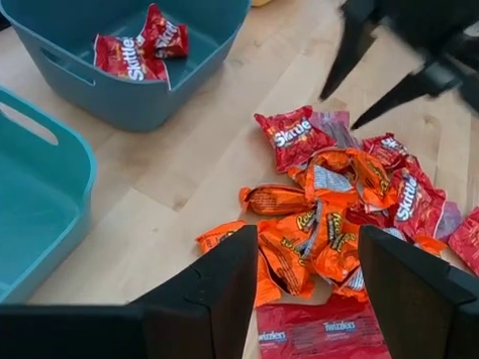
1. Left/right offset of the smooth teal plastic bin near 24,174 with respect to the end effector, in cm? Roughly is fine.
left 21
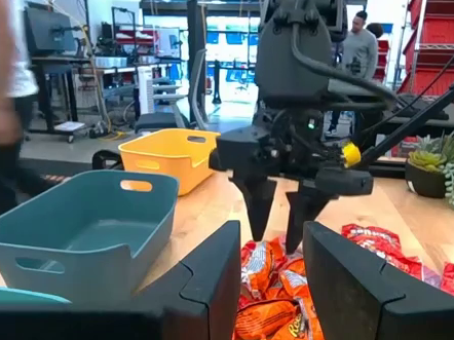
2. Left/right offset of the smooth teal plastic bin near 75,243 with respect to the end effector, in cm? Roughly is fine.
left 23
